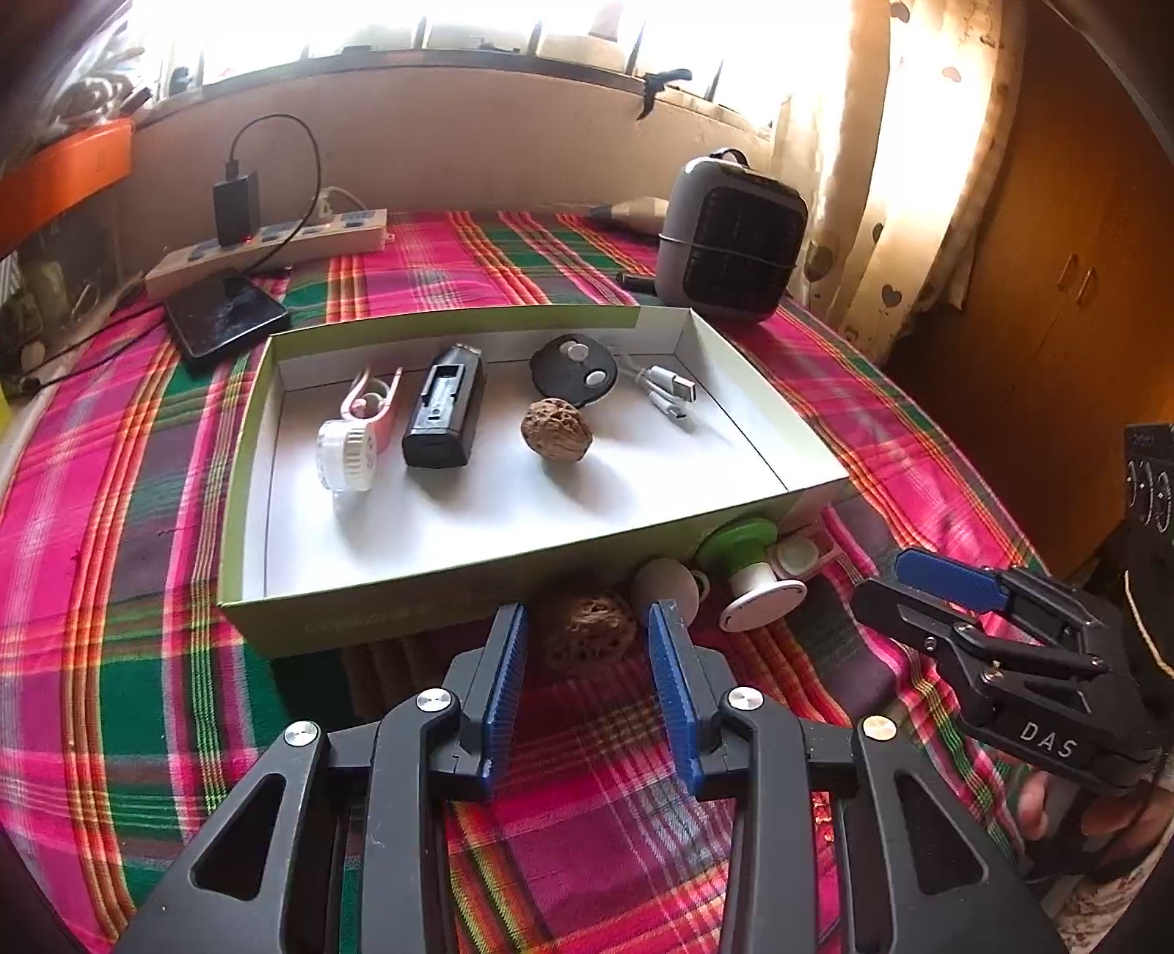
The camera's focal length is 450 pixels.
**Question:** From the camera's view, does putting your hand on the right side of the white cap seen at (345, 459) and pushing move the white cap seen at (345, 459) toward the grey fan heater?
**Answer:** No.

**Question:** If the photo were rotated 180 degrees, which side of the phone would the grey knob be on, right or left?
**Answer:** Left.

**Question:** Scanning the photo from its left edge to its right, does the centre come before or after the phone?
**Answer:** After.

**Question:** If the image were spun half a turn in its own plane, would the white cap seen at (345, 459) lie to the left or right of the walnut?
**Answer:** Right.

